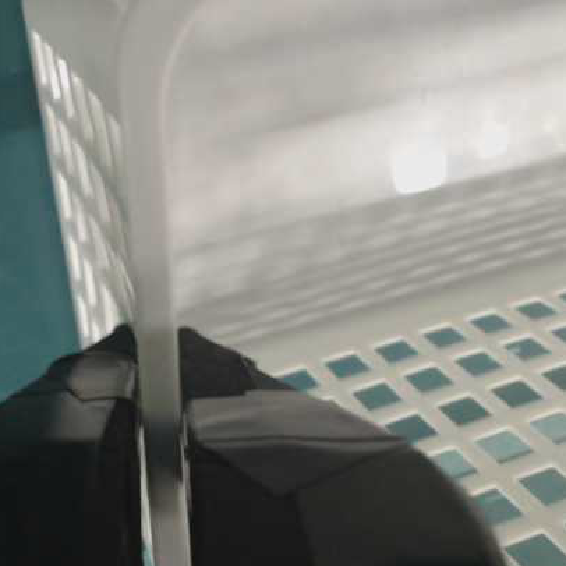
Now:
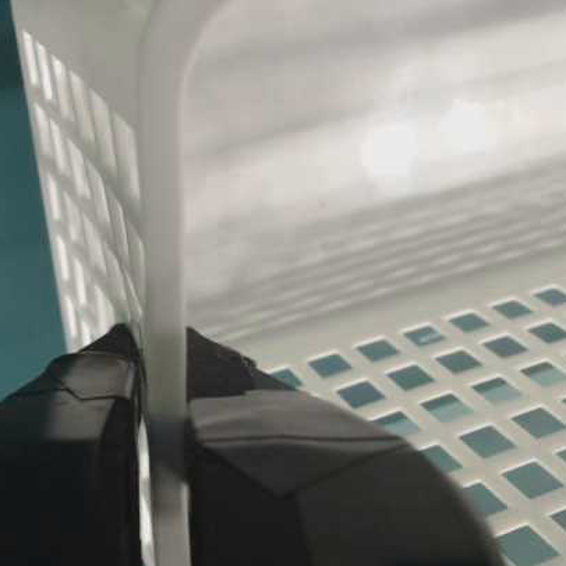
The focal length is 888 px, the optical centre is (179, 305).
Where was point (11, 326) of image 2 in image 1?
[34, 347]
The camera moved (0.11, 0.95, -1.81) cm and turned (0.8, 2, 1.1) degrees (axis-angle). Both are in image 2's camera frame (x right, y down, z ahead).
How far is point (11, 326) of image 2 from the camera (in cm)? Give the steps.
In image 1: (34, 347)
Lens distortion: small
Without the rotation = (34, 347) rotated by (-0.8, -2, -1.1) degrees = (3, 363)
Parallax in y = 363 - 326 = 37 px
Pixels from centre = 363 - 305 = 58 px
Depth = (focal length * move down - pixels from centre * move ahead) / parallax = (888 * 0.95 - 58 * (-1.81)) / 37 = (843.6 - (-104.98)) / 37 = 948.58 / 37 = 25.6 cm
